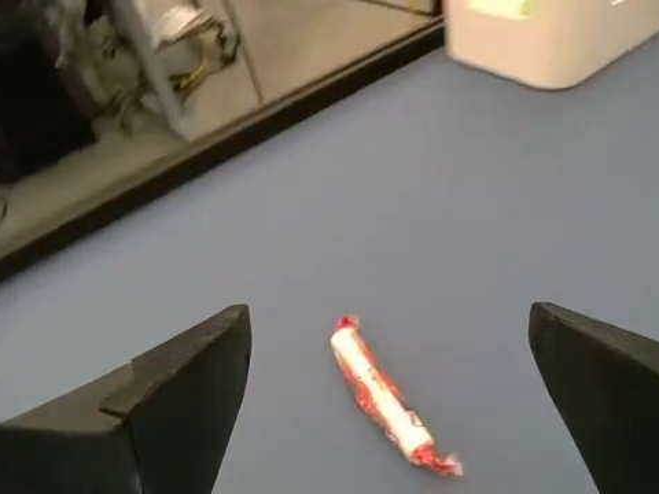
Distance between end-effector fingertips and the thin pink-white stick candy located at (380, 408)?
Answer:
8.0 cm
